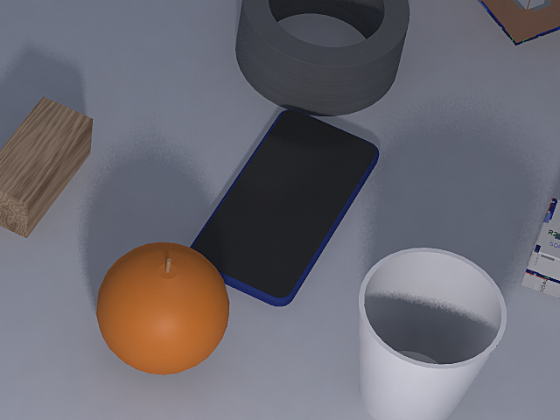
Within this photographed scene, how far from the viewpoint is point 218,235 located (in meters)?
1.296

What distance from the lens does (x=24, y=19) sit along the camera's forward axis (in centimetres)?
140.2

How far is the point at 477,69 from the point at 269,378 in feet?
0.971

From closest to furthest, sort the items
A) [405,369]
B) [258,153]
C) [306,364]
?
[405,369], [306,364], [258,153]

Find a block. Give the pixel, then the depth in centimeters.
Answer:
(40, 163), 128.3 centimeters

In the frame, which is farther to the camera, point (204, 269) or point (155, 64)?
point (155, 64)

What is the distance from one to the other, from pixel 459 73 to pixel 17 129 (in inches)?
12.08

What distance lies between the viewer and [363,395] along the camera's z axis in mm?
1232

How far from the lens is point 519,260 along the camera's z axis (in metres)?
1.323

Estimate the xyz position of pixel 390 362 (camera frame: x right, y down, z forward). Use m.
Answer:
(0.061, 0.084, 1.170)

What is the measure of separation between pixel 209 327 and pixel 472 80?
313mm

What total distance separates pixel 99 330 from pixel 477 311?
0.729ft

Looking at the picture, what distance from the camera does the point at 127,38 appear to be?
1402mm

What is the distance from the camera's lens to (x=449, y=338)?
1.245m

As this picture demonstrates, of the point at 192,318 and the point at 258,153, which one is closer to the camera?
the point at 192,318

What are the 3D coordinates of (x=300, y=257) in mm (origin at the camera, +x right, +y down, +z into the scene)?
(13, 29, 1293)

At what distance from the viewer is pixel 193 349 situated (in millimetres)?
1199

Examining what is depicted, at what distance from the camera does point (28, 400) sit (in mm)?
1215
